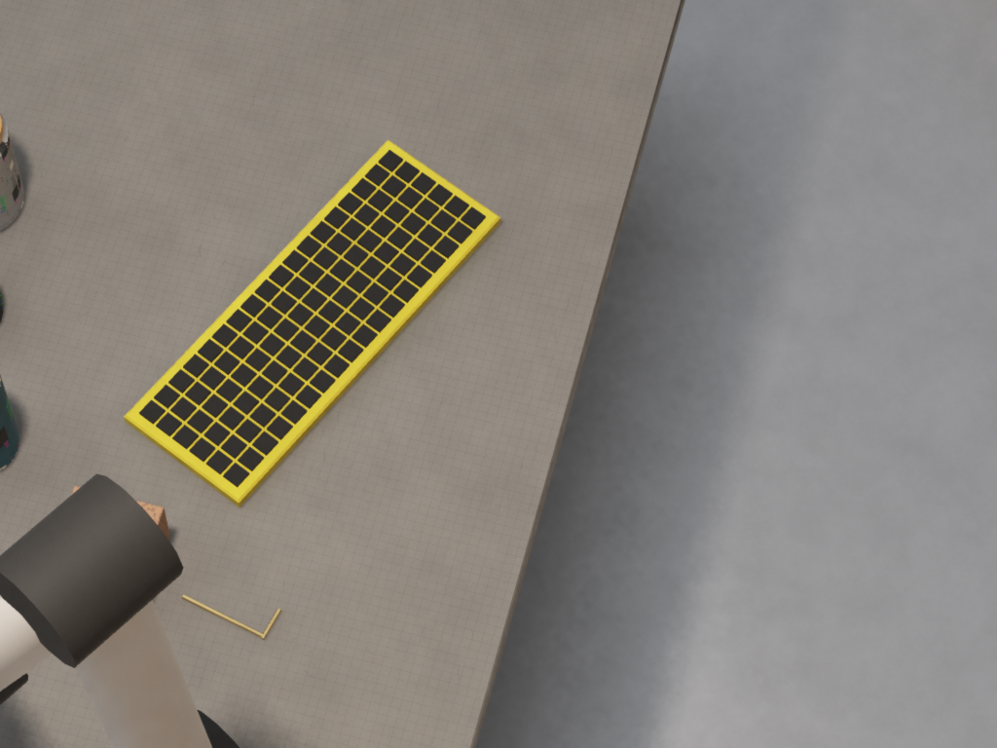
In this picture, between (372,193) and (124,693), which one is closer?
(124,693)

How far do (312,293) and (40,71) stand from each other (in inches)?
13.88

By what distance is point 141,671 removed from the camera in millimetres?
1897

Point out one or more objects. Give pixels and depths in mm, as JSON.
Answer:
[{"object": "hex key", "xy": [235, 621], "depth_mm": 2323}]

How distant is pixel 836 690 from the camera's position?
116.58 inches

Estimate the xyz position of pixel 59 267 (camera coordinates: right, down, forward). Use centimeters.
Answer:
(-38.9, -9.5, 247.8)

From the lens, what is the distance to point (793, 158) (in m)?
3.260

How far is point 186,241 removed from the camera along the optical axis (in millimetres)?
2492

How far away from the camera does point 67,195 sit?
2.511m

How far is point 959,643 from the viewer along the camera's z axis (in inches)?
117.61

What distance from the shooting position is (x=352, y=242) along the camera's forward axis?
2478mm

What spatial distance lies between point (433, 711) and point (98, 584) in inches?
22.10

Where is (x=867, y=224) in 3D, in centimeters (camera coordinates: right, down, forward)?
(42.5, -17.2, 322.1)

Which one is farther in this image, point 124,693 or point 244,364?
point 244,364

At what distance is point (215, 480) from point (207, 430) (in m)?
0.048

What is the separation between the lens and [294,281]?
96.66 inches

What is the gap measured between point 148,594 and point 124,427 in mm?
601
